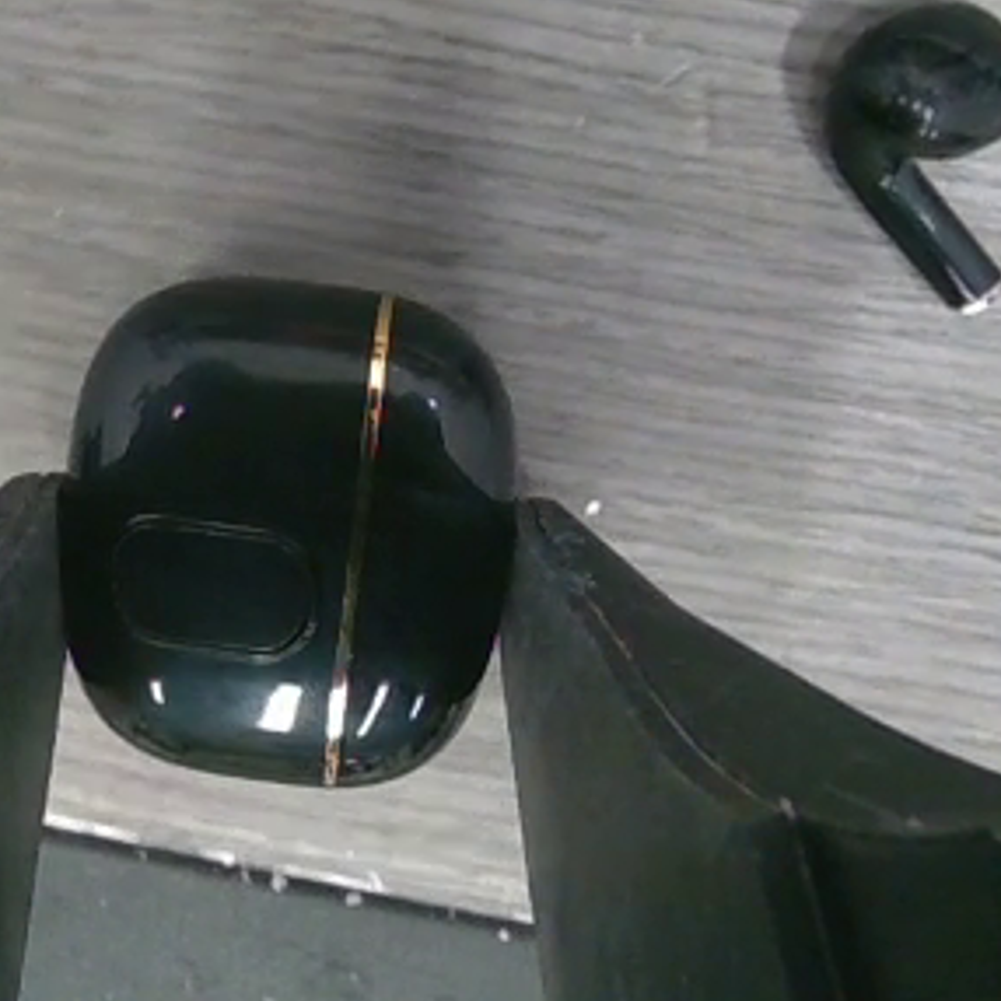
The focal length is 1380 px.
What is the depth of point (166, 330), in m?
0.133
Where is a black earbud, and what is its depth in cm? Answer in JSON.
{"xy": [929, 85], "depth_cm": 12.5}
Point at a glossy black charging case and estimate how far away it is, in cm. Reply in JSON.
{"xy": [292, 453], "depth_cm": 12.8}
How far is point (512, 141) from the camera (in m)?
0.141
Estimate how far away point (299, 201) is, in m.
0.144
